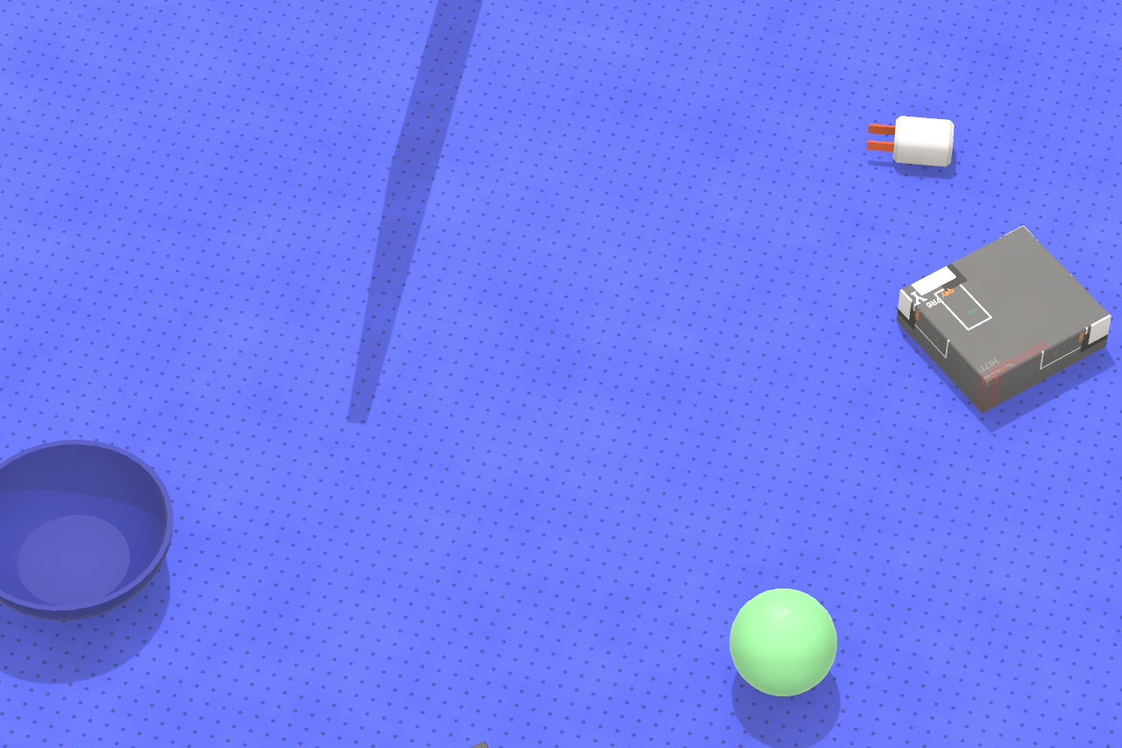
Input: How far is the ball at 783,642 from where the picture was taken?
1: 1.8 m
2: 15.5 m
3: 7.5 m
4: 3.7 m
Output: 1: 1.8 m
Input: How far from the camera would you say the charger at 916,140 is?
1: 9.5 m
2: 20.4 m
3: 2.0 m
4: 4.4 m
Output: 3: 2.0 m
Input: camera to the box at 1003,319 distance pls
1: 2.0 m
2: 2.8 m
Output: 1: 2.0 m
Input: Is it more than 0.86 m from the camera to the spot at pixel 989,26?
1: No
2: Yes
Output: 2: Yes
